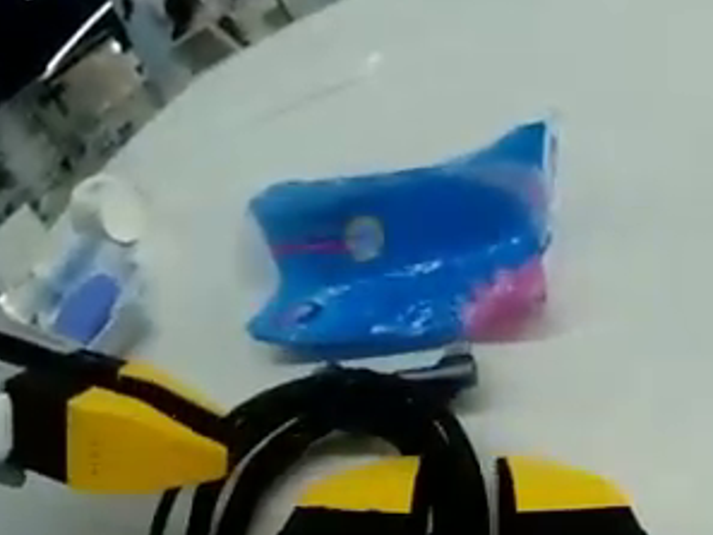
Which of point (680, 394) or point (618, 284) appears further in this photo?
point (618, 284)

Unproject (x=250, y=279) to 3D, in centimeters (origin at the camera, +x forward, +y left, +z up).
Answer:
(27.4, 5.8, -0.7)

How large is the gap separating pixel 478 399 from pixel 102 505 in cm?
18.9

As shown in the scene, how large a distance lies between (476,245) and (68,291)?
1.306ft

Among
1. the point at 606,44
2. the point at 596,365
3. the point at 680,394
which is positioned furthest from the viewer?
the point at 606,44

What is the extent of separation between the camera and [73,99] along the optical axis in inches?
180.20

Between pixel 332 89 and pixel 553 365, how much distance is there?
38.5cm

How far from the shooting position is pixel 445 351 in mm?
166

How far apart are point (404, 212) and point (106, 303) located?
25.2cm

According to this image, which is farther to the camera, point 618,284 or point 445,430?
point 618,284

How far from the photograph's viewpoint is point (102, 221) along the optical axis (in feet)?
1.374

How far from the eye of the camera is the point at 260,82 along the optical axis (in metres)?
0.686

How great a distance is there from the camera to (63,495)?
0.744 ft

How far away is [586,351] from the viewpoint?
13.6cm

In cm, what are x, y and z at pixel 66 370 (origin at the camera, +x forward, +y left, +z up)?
(15.6, 10.4, -3.7)

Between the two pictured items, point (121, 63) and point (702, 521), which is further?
point (121, 63)

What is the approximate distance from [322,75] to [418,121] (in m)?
0.257

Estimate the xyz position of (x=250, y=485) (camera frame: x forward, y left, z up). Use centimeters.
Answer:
(15.8, 3.8, -7.3)

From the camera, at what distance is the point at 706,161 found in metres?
0.157

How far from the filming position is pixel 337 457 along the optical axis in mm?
162

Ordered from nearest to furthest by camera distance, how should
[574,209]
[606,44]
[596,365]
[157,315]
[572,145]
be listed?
[596,365] < [574,209] < [572,145] < [606,44] < [157,315]

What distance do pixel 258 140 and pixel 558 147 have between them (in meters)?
0.316

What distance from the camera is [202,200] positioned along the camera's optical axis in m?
0.420
